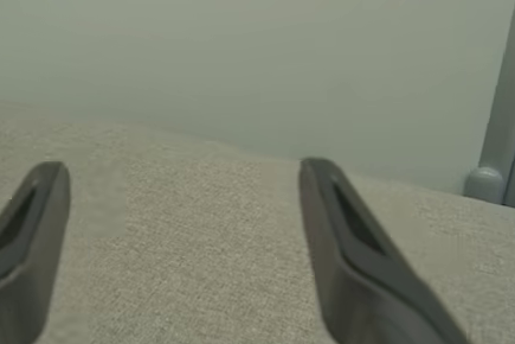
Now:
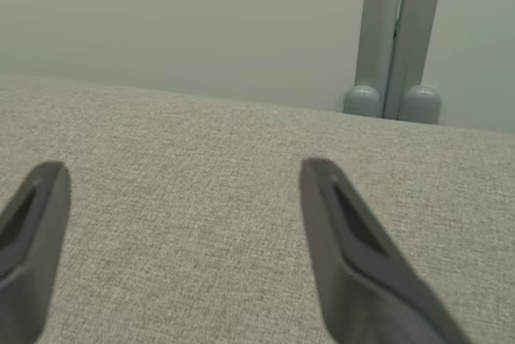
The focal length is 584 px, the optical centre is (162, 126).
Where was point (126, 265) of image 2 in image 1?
[322, 336]
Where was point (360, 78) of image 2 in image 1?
[484, 161]
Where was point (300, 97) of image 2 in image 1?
[419, 174]
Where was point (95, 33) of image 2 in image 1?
[221, 94]
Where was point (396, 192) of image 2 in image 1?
out of view
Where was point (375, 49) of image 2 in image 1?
[503, 136]
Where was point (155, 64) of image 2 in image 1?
[276, 128]
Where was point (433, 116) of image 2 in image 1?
out of view
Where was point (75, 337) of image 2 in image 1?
out of view
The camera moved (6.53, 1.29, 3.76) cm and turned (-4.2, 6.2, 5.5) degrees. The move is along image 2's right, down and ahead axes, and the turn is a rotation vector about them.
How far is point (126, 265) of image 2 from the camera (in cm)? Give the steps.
In image 1: (322, 336)
Lens distortion: small
With the camera's turn undone = (322, 336) rotated by (4.2, -6.2, -5.5) degrees = (269, 272)
Shift in x = 269 - 126 = 143 px
Pixels from centre = 269 - 162 = 107 px
Depth = (focal length × move right - pixels from centre × move ahead) / shift = (584 × 6.53 - 107 × 3.76) / 143 = (3813.52 - 402.32) / 143 = 3411.2 / 143 = 23.9 cm
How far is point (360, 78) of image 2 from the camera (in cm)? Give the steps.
In image 1: (484, 161)
Lens distortion: small
With the camera's turn undone = (484, 161) rotated by (4.2, -6.2, -5.5) degrees = (406, 91)
Shift in x = 406 - 360 = 46 px
Pixels from centre = 406 - 162 = 244 px
Depth = (focal length × move right - pixels from centre × move ahead) / shift = (584 × 6.53 - 244 × 3.76) / 46 = (3813.52 - 917.44) / 46 = 2896.08 / 46 = 63.0 cm
